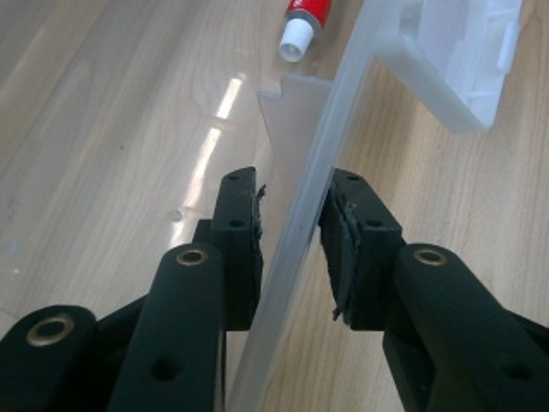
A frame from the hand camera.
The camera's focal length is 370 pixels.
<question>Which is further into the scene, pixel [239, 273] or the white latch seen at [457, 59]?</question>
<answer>the white latch seen at [457, 59]</answer>
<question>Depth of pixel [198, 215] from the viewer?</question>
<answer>18.1 centimetres</answer>
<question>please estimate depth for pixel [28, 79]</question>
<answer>22.2 centimetres</answer>
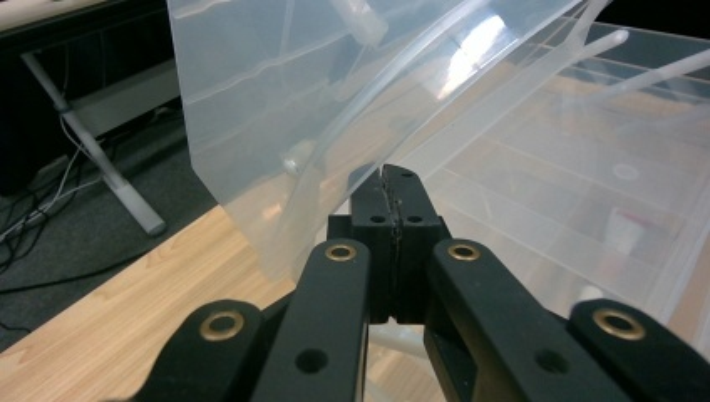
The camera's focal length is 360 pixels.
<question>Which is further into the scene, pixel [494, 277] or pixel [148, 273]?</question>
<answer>pixel [148, 273]</answer>
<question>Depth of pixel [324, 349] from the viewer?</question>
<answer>5.3 centimetres</answer>
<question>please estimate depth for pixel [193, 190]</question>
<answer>148.1 centimetres</answer>
